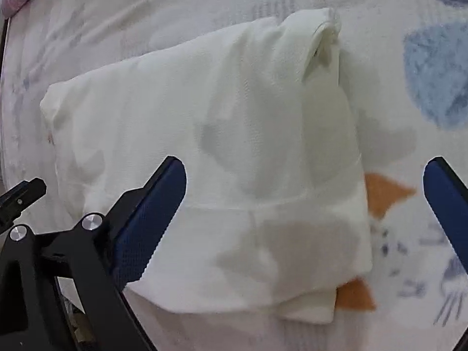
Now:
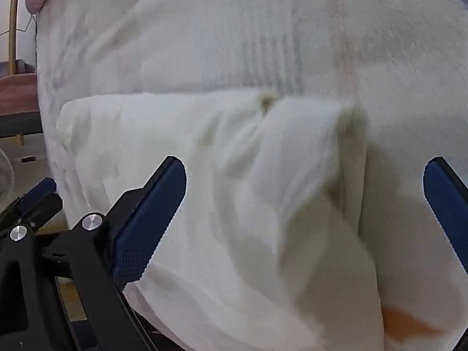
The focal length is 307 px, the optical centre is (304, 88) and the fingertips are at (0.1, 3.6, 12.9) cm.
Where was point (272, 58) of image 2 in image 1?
[274, 13]
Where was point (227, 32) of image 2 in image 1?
[240, 2]
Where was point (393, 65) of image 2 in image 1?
[352, 7]
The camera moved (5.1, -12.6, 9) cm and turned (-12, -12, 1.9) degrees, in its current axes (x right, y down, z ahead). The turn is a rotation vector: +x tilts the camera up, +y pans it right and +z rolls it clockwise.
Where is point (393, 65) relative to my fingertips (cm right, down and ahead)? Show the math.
Match in image 1: (352, 7)
Lens distortion: small
Without the rotation = (352, 7) rotated by (12, 12, -1.9) degrees = (424, -78)
Shift in y = -78 − 65 = -143 px
Pixels from centre = -78 − 88 = -166 px
Depth = (focal length × move down − pixels from centre × move ahead) / shift = (307 × (-12.6) − (-166) × 9) / (-143) = (-3868.2 − (-1494)) / (-143) = -2374.2 / (-143) = 16.6 cm
Right of the camera = (x − centre x) × depth / focal length = (393 − 304) × 16.6 / 307 = 4.8 cm
Down from the camera = (y − centre y) × depth / focal length = (65 − 88) × 16.6 / 307 = -1.2 cm
Offset = (right, down, depth) − fingertips = (4.8, -1.2, 16.6) − (0.1, 3.6, 12.9) = (4.7, -4.8, 3.7) cm
Would closing now pinch that exact spot? no
